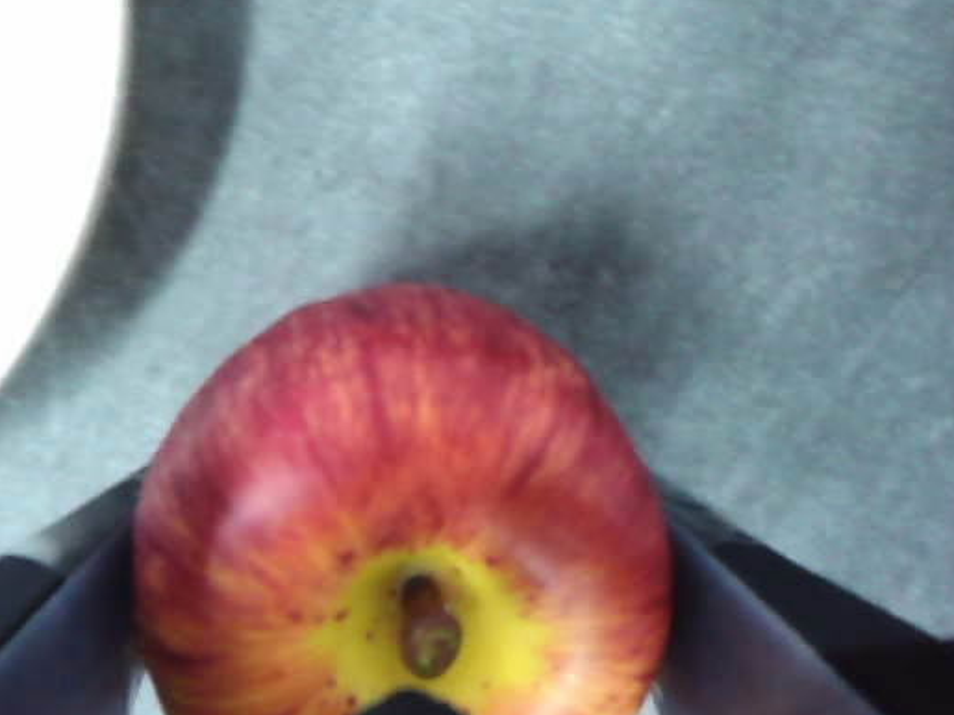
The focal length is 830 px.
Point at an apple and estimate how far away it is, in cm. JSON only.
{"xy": [401, 499], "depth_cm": 8.8}
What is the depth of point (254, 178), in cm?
16.4
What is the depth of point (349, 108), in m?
0.160
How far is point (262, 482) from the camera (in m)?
0.088
